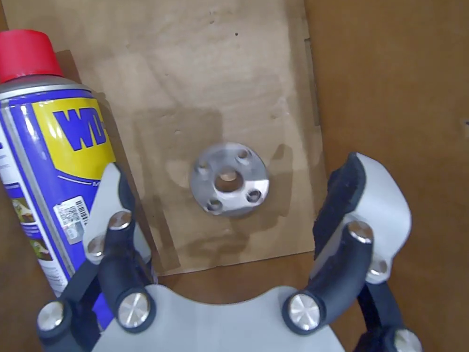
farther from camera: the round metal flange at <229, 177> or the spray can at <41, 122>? round metal flange
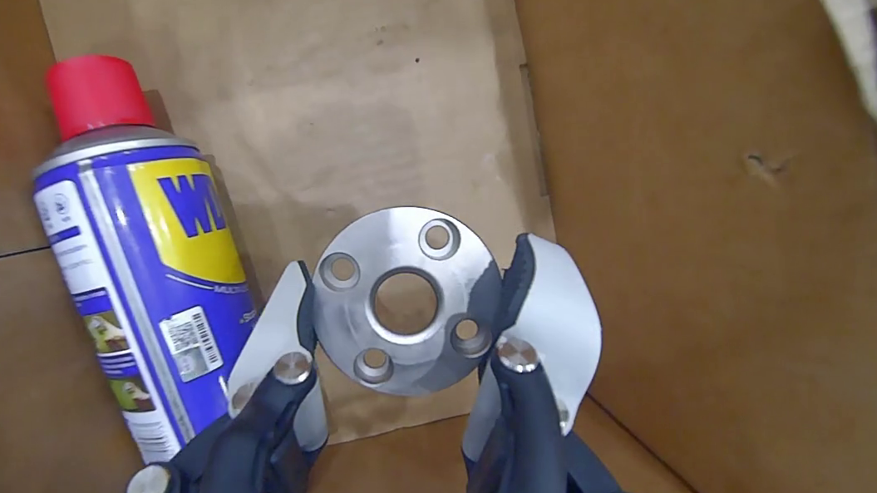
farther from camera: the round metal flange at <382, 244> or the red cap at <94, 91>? red cap
